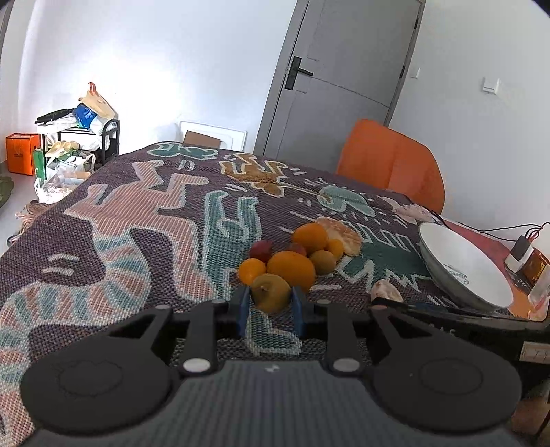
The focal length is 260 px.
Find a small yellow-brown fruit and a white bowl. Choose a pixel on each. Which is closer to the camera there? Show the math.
Small yellow-brown fruit: at (323, 260), depth ≈ 25.1 cm
White bowl: at (459, 267), depth ≈ 35.0 cm
Comparison: 25.1 < 35.0
Answer: small yellow-brown fruit
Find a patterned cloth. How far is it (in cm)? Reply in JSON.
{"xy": [163, 225], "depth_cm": 24.6}
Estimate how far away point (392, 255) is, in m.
0.326
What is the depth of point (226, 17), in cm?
117.8
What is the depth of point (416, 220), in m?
0.473
